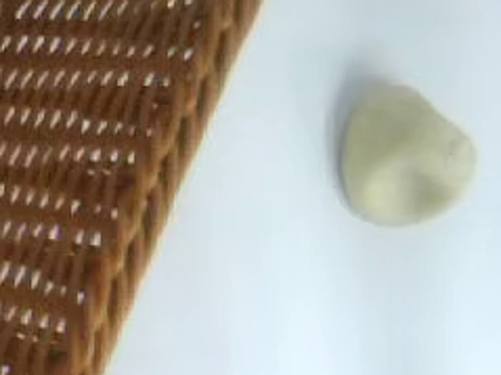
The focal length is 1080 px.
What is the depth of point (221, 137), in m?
0.403
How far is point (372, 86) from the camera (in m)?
0.458
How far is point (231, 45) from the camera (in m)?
0.262
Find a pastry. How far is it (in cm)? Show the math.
Pixel: (403, 151)
Endpoints: (351, 113), (446, 208)
Size in pixels = sqrt((446 - 351)**2 + (208 - 113)**2) = 134 px
Real size ~ 5.6 cm
Depth = focal length * real size / size in pixels = 1080 * 5.6 / 134 = 45.1 cm
